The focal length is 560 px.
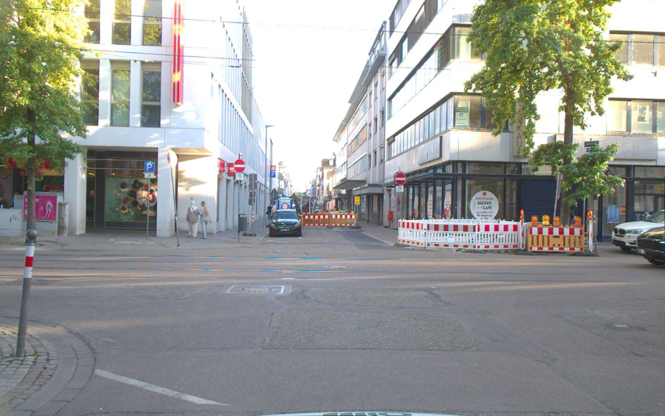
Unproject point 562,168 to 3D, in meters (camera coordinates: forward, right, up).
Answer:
(21.66, 8.72, 1.34)

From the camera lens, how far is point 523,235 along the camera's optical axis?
2100 cm

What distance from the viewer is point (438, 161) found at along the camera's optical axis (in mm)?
28482

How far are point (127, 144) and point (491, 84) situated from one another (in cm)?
1582

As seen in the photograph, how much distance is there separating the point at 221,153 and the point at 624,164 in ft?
67.1

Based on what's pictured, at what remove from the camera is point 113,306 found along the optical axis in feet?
29.1

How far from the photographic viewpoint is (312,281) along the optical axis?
12.4 metres

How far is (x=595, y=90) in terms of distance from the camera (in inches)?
870

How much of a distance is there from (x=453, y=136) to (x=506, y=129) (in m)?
2.68

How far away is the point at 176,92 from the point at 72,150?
5.12 meters

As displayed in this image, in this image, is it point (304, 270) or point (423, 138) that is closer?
point (304, 270)

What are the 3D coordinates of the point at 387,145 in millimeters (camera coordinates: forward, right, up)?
(45124, 3995, 4555)

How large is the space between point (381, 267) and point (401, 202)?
25106mm

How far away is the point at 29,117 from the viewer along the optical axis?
2114cm

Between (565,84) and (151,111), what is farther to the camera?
(151,111)

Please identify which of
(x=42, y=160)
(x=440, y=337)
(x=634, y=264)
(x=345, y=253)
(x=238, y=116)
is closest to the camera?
(x=440, y=337)

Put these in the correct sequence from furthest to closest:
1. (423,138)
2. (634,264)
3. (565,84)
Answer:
(423,138)
(565,84)
(634,264)

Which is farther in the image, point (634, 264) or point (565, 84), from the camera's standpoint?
point (565, 84)

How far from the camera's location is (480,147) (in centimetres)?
2631

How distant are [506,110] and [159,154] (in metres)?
15.0

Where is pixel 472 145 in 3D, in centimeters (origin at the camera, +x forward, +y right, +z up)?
(2628, 635, 263)

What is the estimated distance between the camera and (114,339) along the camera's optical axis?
6.61 metres

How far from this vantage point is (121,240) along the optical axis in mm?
24235
